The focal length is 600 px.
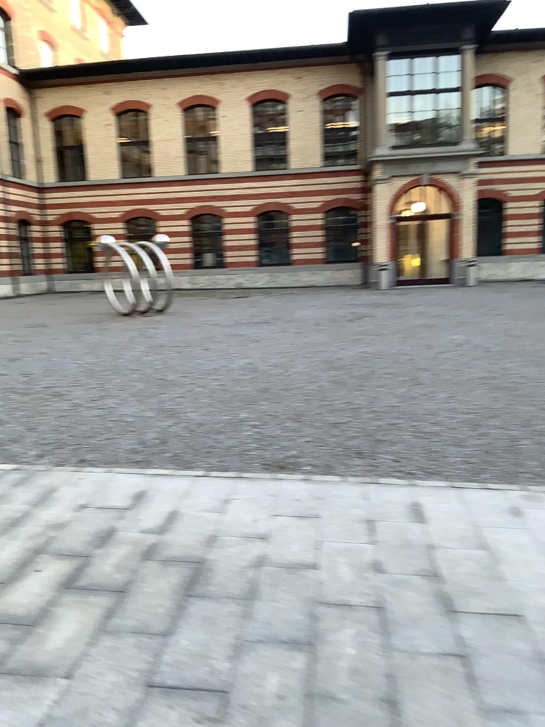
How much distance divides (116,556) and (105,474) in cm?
130

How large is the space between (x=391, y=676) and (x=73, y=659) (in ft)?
4.00

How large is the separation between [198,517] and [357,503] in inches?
39.8

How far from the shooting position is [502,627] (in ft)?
8.27

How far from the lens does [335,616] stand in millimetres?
2611

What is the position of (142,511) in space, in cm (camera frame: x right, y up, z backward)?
(-79, -95, -368)

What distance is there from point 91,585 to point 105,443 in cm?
220

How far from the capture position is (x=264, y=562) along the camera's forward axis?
307 centimetres

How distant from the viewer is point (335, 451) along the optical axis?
189 inches

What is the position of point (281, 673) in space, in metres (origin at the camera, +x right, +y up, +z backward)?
(0.04, -1.19, -2.26)

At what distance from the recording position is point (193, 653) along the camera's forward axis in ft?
7.78

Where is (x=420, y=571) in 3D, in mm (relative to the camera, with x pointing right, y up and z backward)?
(733, -1061, -2971)

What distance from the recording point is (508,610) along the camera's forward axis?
264 cm

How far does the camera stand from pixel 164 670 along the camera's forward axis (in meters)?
2.27

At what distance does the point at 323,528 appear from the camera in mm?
3459

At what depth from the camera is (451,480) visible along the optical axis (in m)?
4.26
